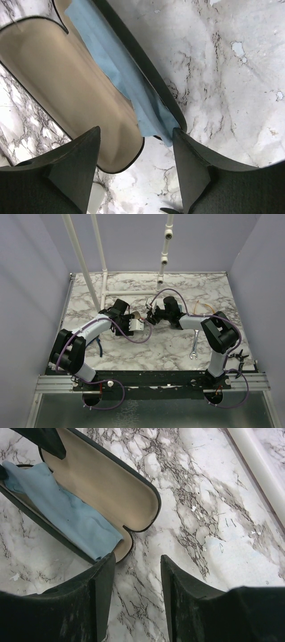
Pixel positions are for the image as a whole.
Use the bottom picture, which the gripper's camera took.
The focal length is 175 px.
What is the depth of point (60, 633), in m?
0.060
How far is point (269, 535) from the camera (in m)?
0.234
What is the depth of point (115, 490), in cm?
18.5
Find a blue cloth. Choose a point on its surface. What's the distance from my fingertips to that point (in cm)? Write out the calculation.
Where the fingertips would meet: pixel (137, 559), depth ≈ 14.9 cm
Blue cloth: pixel (62, 515), depth ≈ 18.0 cm
Forward = object depth - fingertip depth = 18.0 - 14.9 = 3.1 cm
Right of the fingertips ≈ -7.9 cm
Down from the fingertips ≈ -4.1 cm
Distance = √(forward² + right² + down²) = √(3.1² + (-7.9)² + (-4.1)²) = 9.4 cm
